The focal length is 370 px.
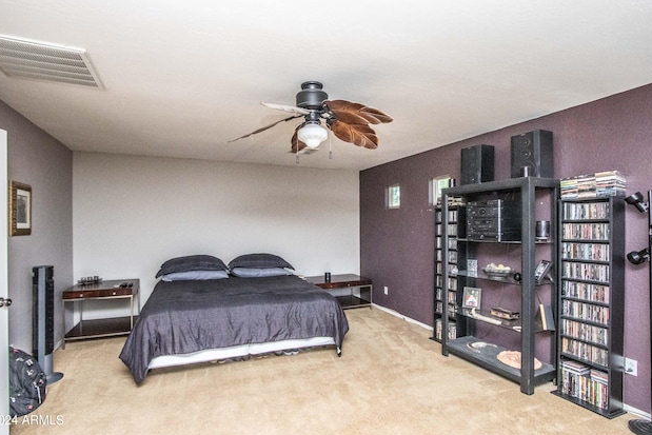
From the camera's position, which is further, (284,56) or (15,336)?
(15,336)

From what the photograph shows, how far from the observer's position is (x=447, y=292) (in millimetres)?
3778

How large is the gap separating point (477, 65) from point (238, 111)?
186cm

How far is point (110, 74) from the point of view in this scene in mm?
2309

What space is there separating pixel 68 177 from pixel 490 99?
15.9ft

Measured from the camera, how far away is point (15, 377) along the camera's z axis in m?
2.65

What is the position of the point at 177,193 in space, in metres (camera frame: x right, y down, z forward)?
(-2.12, -0.35, 5.24)

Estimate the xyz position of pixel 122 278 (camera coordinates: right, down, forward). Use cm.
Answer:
(-274, 82, 496)

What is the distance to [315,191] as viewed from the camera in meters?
6.08

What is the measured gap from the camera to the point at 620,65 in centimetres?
218

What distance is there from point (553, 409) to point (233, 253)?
4.26 meters

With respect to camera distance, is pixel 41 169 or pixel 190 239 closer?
pixel 41 169

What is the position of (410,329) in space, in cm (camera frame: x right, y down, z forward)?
(107, 141, 466)

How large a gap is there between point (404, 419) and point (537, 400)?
1103 millimetres

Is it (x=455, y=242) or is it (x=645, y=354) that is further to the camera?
(x=455, y=242)

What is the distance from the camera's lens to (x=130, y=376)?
128 inches

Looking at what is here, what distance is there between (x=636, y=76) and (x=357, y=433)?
2915mm

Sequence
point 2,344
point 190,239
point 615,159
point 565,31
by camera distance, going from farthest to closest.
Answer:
1. point 190,239
2. point 615,159
3. point 2,344
4. point 565,31

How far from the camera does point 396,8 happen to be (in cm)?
159

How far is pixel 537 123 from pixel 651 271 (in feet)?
4.95

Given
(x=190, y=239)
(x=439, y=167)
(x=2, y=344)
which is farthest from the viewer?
(x=190, y=239)

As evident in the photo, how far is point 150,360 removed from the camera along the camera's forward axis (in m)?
3.10

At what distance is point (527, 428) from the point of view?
2434 mm
